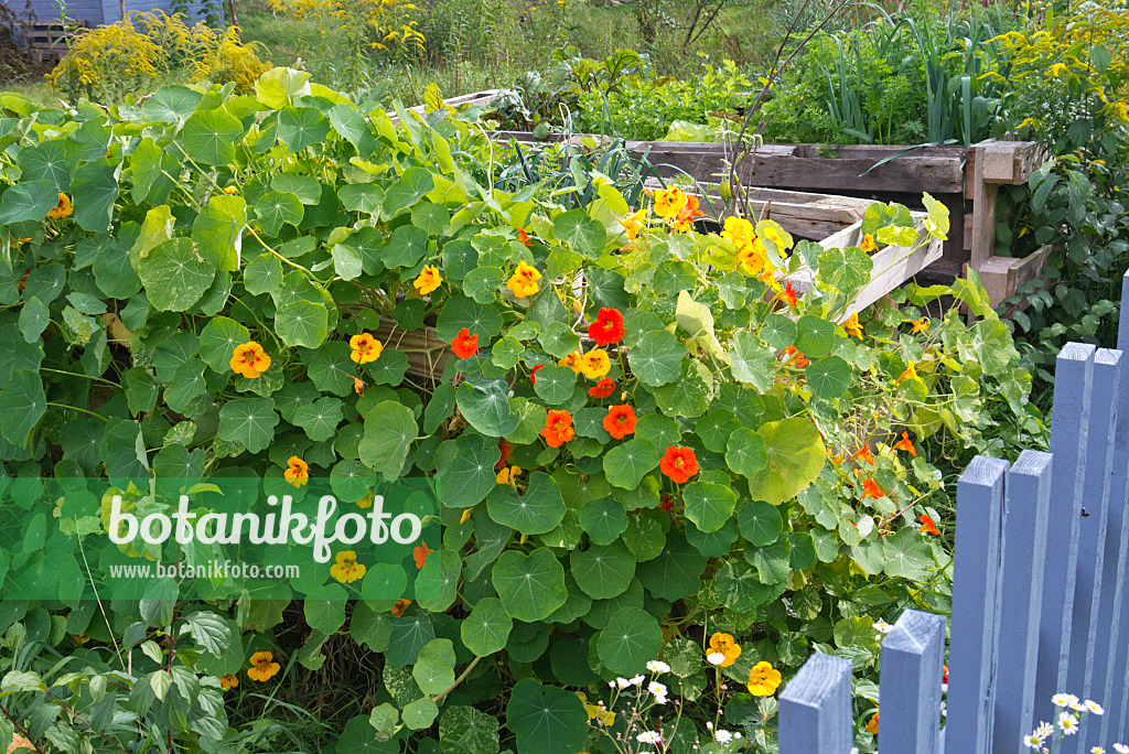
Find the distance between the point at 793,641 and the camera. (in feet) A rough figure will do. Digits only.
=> 5
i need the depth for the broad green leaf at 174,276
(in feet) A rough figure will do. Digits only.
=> 5
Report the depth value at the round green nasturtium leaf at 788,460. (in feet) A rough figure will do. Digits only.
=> 5
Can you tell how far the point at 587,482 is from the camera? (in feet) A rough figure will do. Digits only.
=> 5
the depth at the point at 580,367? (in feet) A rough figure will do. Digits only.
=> 5
